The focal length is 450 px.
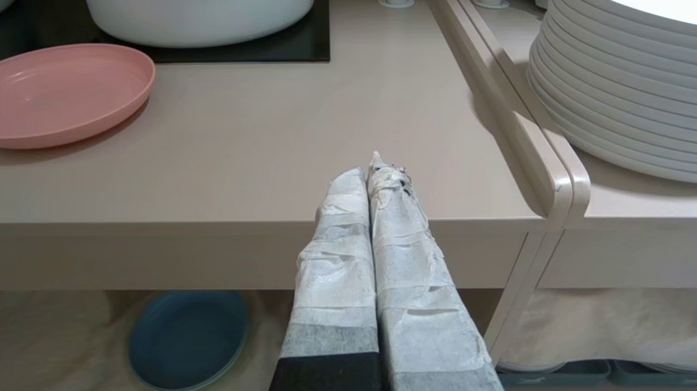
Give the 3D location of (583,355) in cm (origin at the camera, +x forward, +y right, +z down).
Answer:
(62.9, 32.7, 22.3)

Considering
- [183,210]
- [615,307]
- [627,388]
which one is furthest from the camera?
[627,388]

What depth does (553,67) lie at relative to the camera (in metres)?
0.370

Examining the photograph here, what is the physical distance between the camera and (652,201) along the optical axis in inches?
12.90

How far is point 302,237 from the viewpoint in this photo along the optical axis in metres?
0.320

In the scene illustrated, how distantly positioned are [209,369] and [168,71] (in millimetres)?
421

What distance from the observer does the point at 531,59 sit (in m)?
0.411

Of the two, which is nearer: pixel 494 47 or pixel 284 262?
pixel 284 262

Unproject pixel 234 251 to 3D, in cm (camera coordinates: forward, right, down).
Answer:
(32.8, -8.5, 4.2)

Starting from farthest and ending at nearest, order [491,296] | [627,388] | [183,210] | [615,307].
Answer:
[627,388] → [615,307] → [491,296] → [183,210]

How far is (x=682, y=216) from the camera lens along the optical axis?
1.046 ft

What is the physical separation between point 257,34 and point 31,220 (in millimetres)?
327

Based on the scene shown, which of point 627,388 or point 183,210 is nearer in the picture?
point 183,210

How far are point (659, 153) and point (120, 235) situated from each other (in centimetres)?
38.8

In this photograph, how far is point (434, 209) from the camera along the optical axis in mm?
325

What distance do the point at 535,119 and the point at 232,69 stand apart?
0.299 metres

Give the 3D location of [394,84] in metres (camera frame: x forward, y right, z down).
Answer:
(0.454, 0.046, -0.112)

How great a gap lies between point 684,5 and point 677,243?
164 millimetres

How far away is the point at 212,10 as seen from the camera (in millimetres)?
498

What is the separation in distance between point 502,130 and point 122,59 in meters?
0.387

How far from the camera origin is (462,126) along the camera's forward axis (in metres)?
0.404

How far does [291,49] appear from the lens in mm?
502
